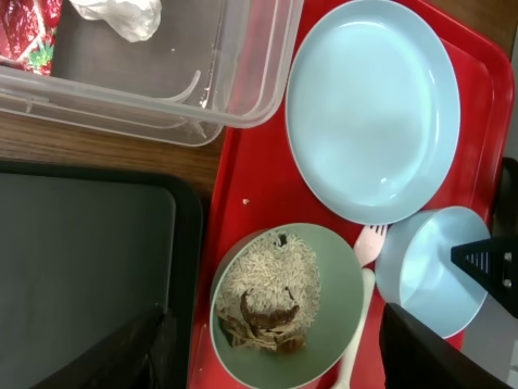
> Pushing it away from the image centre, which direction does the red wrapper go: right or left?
left
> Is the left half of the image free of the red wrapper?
no
